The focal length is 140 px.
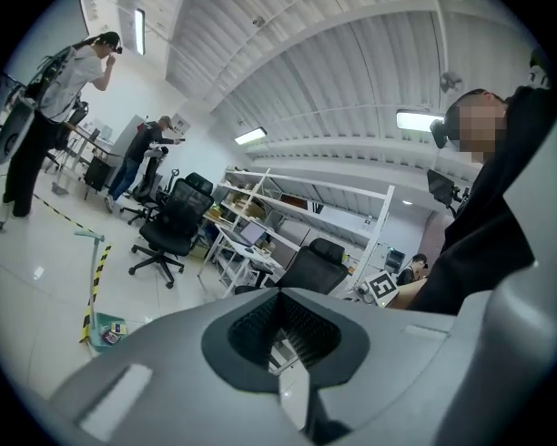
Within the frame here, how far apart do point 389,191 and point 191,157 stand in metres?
4.029

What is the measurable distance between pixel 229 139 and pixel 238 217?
2.724 meters

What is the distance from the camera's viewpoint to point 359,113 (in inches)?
55.93

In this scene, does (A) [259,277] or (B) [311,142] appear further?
(B) [311,142]

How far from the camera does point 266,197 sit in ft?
7.260

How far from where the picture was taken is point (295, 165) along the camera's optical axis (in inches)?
122.57

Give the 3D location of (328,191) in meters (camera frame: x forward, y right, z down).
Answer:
(1.825, 0.689, -0.437)

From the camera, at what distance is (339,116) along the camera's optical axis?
5.394 ft

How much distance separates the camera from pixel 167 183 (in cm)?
274.2

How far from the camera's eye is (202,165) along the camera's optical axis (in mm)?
3245

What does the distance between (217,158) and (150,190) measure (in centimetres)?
237.7

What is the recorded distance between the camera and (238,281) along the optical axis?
185.3cm

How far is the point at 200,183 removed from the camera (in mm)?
1554

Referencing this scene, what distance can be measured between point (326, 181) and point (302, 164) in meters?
0.680

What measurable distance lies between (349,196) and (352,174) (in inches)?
34.63

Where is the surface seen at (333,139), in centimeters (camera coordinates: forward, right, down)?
(204.5, 94.0, -142.0)

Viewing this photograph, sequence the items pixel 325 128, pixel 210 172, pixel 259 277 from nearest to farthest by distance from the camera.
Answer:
pixel 259 277 → pixel 325 128 → pixel 210 172

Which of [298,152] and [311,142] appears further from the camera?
[298,152]

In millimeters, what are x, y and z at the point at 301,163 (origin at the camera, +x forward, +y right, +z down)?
(3015, 540, -1385)

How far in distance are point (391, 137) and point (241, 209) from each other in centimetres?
279.6

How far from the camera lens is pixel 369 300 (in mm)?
271

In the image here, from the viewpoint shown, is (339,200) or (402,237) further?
(402,237)

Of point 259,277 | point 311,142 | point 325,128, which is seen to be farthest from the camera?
point 311,142
